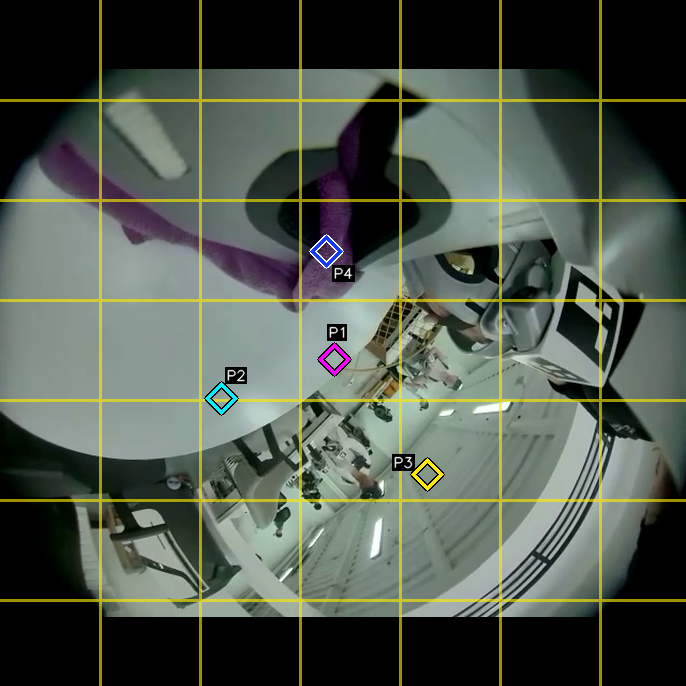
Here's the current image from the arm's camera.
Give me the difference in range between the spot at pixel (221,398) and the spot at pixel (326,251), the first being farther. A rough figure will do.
5 cm.
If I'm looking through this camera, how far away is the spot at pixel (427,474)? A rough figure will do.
297 cm.
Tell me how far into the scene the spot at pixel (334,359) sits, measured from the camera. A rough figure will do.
26 cm.
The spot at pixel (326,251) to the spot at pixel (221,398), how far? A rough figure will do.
15 cm.
